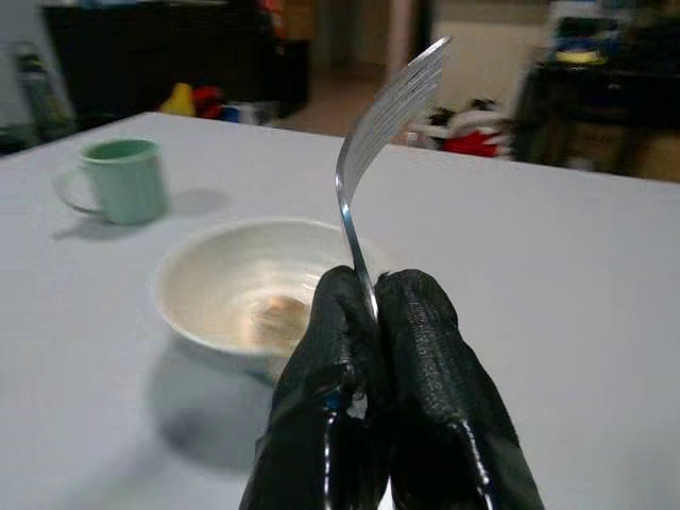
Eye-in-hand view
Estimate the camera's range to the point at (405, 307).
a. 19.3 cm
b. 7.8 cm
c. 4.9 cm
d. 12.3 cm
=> b. 7.8 cm
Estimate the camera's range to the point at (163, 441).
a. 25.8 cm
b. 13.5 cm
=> a. 25.8 cm
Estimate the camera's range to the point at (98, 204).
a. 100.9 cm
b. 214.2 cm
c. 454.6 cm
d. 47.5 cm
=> d. 47.5 cm
